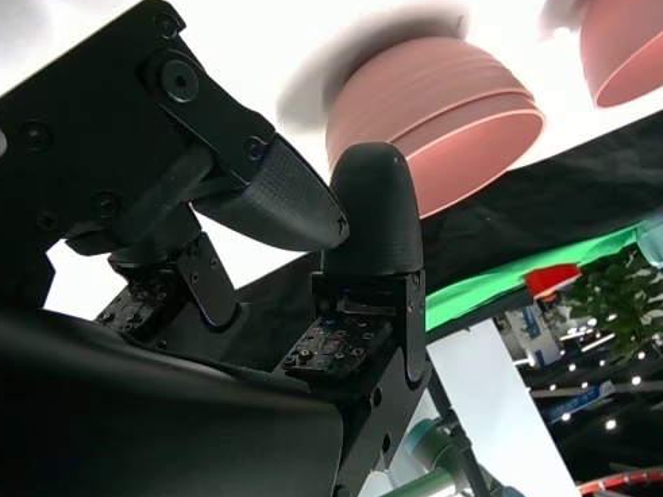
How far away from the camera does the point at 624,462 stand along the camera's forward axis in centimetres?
509.6

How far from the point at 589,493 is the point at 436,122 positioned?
596.9 centimetres

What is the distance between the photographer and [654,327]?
12.787 ft

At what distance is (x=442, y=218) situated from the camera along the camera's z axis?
87.5 cm

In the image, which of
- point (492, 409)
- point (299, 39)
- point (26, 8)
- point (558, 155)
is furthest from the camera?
point (492, 409)

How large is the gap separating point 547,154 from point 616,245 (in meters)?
0.469

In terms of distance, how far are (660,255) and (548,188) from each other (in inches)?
10.43

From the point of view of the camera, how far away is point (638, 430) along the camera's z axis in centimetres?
516.3

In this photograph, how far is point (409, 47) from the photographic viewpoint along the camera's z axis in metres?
0.264

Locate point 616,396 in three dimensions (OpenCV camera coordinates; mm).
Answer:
(3027, 1571, 5457)

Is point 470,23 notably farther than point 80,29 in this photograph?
Yes

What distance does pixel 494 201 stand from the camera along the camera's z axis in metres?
0.886

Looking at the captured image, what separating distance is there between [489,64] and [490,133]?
62 mm

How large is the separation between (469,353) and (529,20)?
5.612ft

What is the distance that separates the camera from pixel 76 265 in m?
0.355

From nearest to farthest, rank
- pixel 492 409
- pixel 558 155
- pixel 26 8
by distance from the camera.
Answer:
1. pixel 26 8
2. pixel 558 155
3. pixel 492 409

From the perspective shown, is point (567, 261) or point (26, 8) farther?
point (567, 261)

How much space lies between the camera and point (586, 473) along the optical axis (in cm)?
531.5

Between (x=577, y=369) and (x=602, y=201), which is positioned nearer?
(x=602, y=201)

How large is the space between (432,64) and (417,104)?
0.89 inches

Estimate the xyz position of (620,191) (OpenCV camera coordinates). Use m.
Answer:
(0.509, -0.101, 0.916)

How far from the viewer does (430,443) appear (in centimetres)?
141.1

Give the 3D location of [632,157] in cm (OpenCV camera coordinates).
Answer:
(52.9, -16.1, 91.5)
